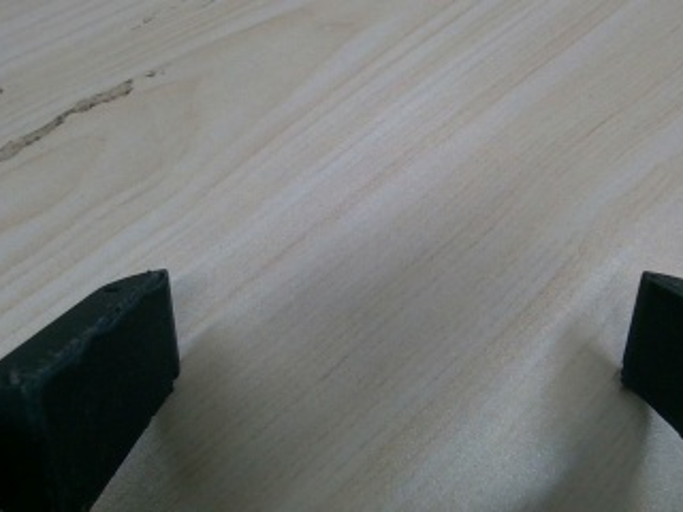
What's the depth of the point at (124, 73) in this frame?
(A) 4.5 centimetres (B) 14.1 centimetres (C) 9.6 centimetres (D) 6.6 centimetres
B
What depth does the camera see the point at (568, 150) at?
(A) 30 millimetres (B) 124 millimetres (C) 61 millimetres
B
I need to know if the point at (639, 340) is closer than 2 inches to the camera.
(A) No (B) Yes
A
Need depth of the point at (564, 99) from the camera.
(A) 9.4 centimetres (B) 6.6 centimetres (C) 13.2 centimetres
C
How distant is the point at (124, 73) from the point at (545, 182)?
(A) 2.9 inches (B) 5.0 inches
B
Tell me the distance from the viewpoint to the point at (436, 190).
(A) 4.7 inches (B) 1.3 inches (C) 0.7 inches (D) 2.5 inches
A
